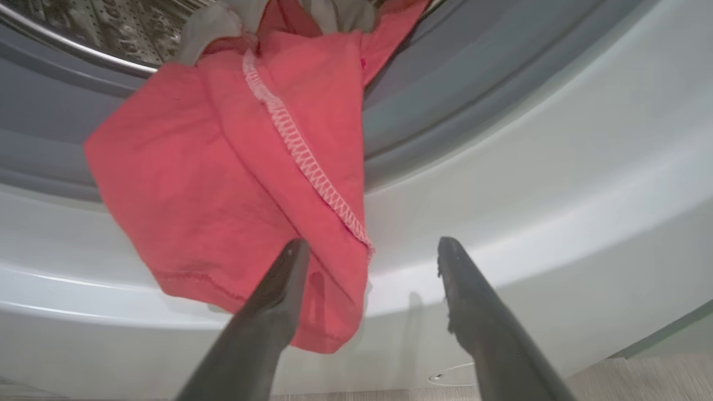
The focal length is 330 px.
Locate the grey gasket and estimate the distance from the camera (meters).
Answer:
(19, 123), 0.134 meters

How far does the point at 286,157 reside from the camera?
4.78 inches

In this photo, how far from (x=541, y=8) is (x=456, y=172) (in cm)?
6.1

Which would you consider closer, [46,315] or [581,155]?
[581,155]

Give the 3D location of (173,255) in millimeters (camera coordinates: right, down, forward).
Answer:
(-72, 22, 135)

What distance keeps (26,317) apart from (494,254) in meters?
0.256

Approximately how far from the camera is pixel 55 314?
0.186 meters

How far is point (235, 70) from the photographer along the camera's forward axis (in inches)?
5.68

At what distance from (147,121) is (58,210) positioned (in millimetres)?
59

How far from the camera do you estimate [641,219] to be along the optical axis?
0.123 m

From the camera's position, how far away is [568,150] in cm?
11.6

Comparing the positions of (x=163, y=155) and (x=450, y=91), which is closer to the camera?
(x=450, y=91)

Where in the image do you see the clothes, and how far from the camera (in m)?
(222, 177), 0.134 m

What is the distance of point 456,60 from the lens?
98 mm

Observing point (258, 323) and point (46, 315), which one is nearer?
point (258, 323)

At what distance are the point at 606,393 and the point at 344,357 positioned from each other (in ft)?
1.182

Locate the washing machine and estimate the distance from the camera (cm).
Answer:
(562, 143), 11.4 cm

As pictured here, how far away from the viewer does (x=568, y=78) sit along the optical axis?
9.7cm

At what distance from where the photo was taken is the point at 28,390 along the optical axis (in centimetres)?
35.9

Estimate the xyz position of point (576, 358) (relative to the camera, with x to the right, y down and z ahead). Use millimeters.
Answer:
(190, 137, 265)
